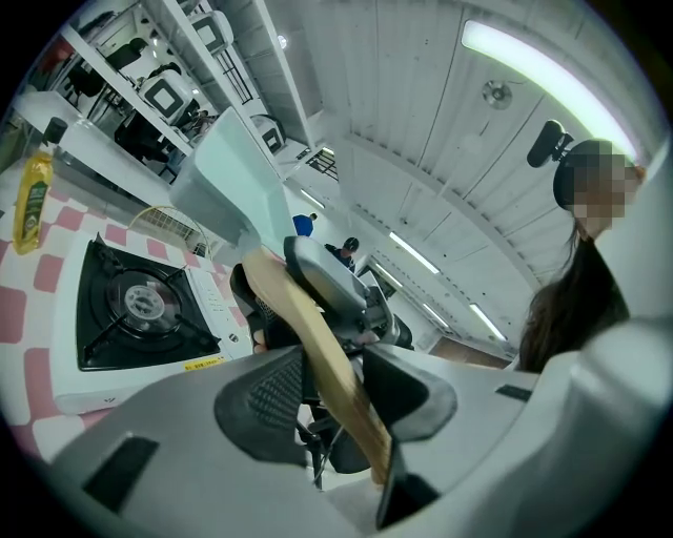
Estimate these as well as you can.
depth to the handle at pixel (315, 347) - 8.2 centimeters
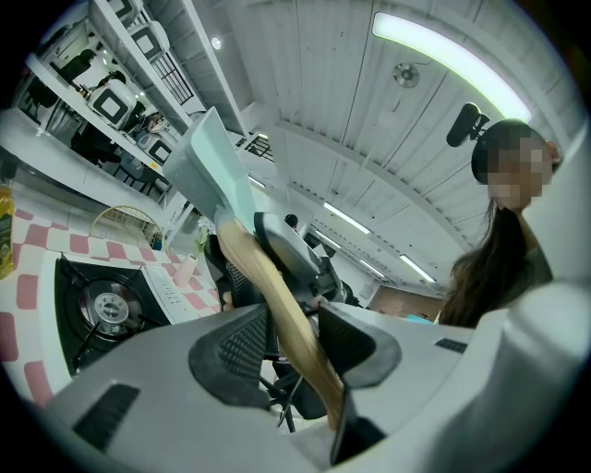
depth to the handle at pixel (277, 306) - 8.7 centimeters
